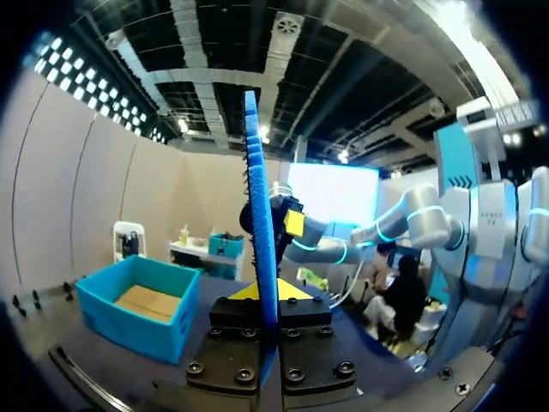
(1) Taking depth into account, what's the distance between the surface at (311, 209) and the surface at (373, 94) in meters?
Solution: The distance is about 3.77 meters.
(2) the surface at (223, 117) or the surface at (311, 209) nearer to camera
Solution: The surface at (311, 209), I think.
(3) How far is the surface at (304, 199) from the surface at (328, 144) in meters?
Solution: That's roughly 5.07 meters.
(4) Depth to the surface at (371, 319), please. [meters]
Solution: 1.48 meters.
